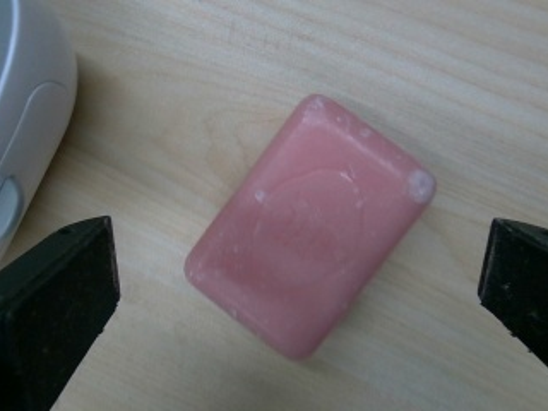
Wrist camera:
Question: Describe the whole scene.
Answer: A pink bar that looks like soap lies on a light wood-grain surface, with a few pale marks on it. Black gripper fingers show at the left and right edges. Part of a smooth, rounded, light grey object is visible at the upper left.

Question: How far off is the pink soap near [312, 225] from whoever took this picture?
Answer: 11.9 cm.

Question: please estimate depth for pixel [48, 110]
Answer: 11.4 cm.

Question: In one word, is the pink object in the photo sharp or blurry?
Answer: Sharp

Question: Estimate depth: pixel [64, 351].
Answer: 6.8 cm.

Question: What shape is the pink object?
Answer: A rectangle with rounded corners

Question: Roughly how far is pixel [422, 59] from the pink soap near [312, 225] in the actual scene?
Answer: 8.1 cm.

